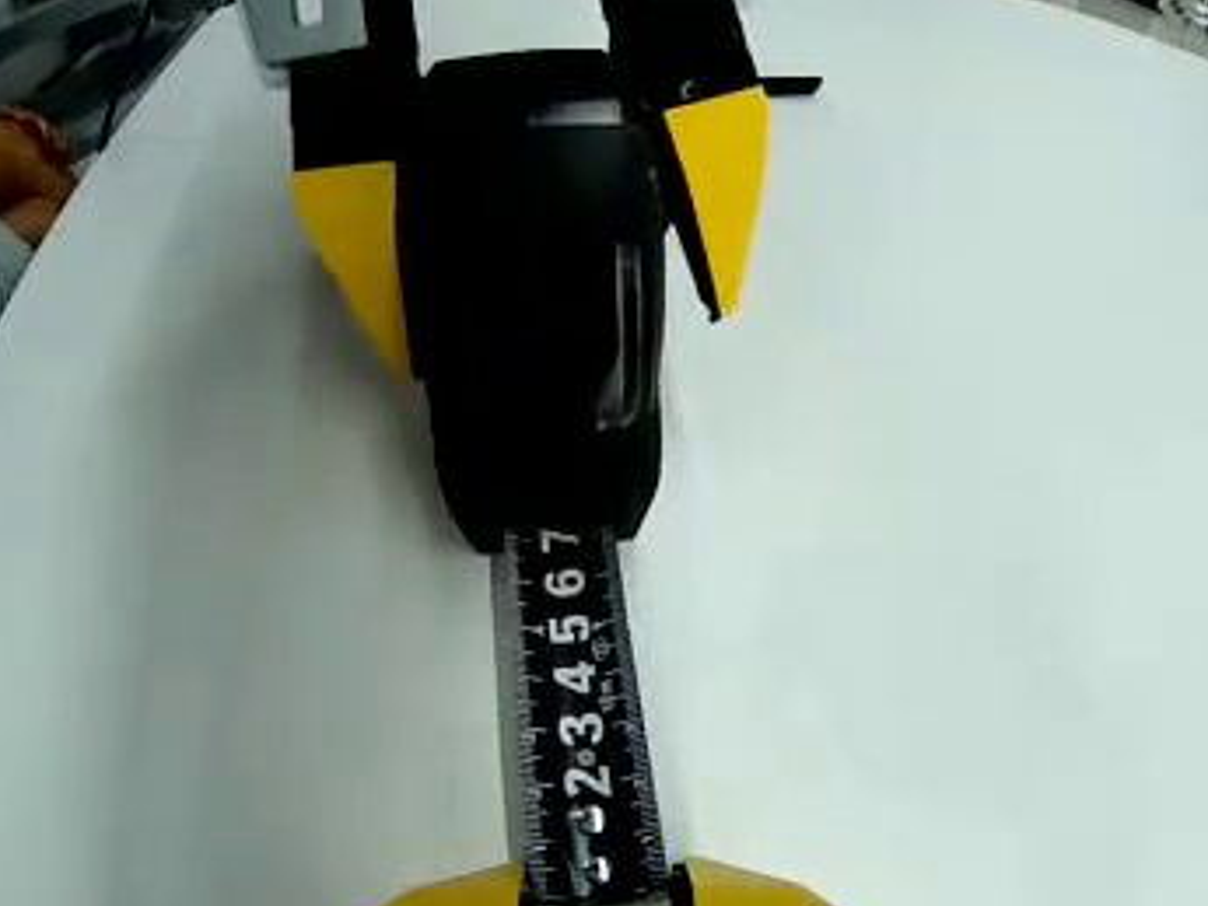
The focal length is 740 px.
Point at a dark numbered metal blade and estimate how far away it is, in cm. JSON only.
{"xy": [575, 697], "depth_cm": 13.2}
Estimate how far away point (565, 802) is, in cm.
12.2
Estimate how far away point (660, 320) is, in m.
0.126
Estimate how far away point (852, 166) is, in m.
0.238
